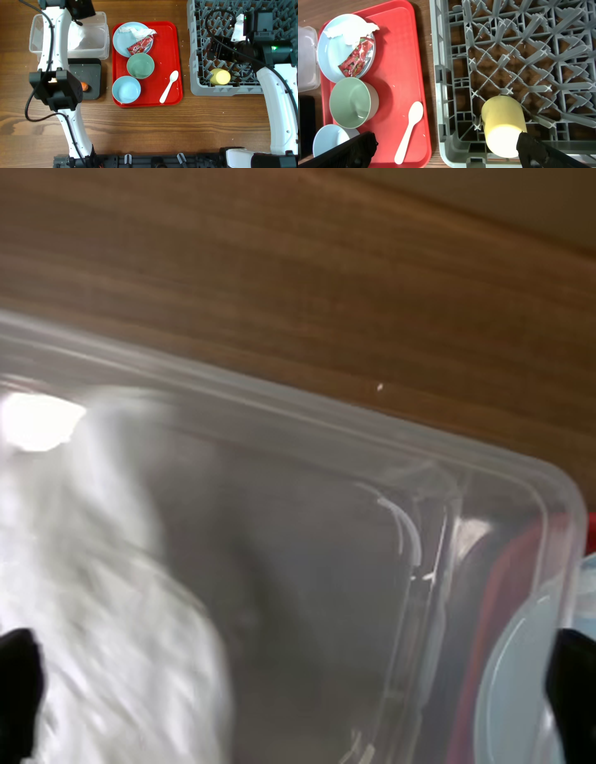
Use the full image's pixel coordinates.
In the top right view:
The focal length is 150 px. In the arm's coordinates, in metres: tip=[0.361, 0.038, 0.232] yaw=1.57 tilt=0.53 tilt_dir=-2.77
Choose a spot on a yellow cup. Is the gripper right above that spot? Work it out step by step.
Yellow cup: pixel (502, 124)
Going straight down, the gripper lands at: (469, 107)
Offset right in the image ≈ 0.054 m
Offset up in the image ≈ -0.014 m
Image right, in the arm's axes = (cos(yaw), sin(yaw)) = (cos(1.57), sin(1.57)) = (0.001, 1.000)
Image up, in the arm's axes = (-sin(yaw), cos(yaw)) = (-1.000, 0.001)
Move = offset right * image right + offset up * image up = 0.054 * (0.001, 1.000) + (-0.014) * (-1.000, 0.001) = (0.014, 0.054) m
Target = tip + move = (0.361, 0.038) + (0.014, 0.054) = (0.375, 0.092) m
Length of the move = sqrt(0.014^2 + 0.054^2) = 0.056 m
Lined up (within 0.02 m)? 0.056 >= 0.02, so no
